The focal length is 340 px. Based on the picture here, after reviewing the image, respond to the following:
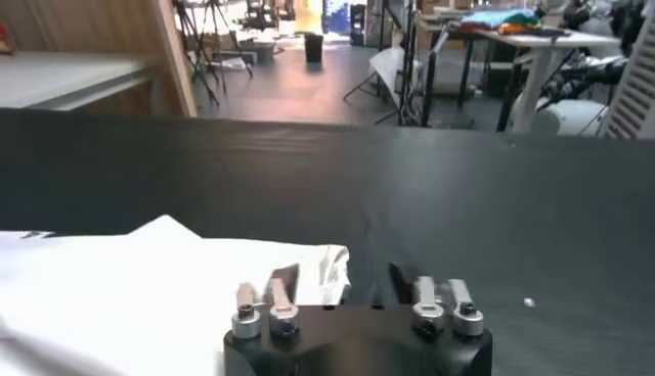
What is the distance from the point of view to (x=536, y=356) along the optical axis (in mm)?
200

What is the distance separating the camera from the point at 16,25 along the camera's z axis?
126.9 cm

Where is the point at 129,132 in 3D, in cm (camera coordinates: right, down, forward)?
(-30.3, -9.2, 50.5)

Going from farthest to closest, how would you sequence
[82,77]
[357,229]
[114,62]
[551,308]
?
1. [114,62]
2. [82,77]
3. [357,229]
4. [551,308]

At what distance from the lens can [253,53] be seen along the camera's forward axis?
4.958 metres

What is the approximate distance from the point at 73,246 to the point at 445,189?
0.345 m

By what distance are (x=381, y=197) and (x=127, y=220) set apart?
0.250 m

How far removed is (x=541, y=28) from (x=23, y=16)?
201.0cm

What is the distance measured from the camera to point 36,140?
48.9 cm

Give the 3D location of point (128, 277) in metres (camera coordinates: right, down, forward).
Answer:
(-0.145, 0.060, 0.240)

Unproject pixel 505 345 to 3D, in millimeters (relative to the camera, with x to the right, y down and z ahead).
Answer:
(108, 94, 206)

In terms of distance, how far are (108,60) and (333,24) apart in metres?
5.554

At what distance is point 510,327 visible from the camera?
0.713 ft

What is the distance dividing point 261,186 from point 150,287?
0.531ft

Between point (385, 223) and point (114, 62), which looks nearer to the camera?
point (385, 223)

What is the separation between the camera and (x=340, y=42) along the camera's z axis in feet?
19.378

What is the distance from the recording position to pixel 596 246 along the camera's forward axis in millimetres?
279

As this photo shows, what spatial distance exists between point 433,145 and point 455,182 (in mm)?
95

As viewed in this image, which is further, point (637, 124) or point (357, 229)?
point (637, 124)

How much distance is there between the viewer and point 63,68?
93.8 cm

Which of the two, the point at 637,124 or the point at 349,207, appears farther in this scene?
the point at 637,124

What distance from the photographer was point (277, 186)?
36.7 cm

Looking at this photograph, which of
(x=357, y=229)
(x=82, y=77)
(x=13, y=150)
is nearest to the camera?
(x=357, y=229)
